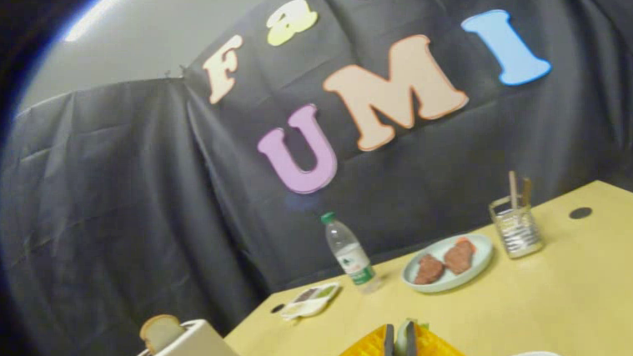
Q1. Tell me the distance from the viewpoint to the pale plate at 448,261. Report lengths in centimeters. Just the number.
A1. 52.8

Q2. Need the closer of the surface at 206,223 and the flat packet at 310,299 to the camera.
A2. flat packet at 310,299

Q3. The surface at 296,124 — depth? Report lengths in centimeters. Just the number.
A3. 105.0

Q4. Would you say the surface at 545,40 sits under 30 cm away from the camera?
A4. no

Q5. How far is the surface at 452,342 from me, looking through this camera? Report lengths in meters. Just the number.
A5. 0.293

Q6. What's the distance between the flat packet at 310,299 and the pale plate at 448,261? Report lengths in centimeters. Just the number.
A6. 41.6

